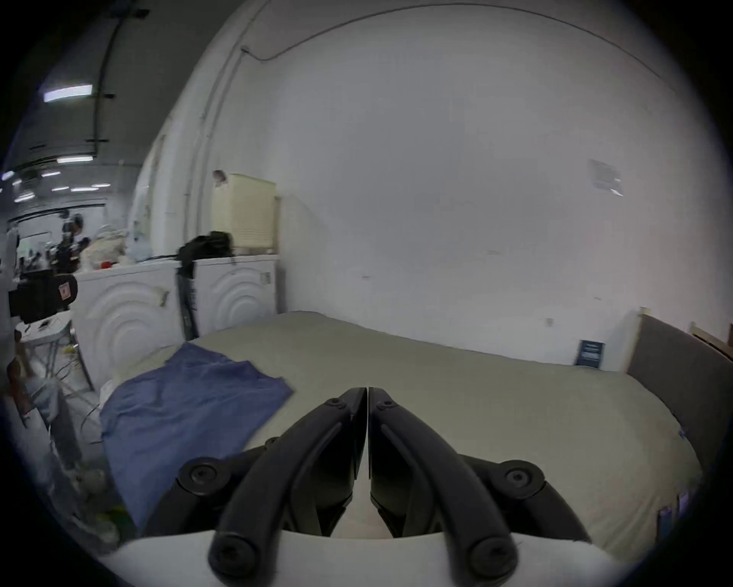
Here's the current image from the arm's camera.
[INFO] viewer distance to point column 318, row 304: 53.2 inches
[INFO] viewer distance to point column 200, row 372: 20.1 inches
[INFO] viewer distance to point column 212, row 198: 42.2 inches
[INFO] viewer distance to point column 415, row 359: 32.4 inches
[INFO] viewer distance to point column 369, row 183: 42.6 inches
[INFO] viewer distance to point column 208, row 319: 35.5 inches
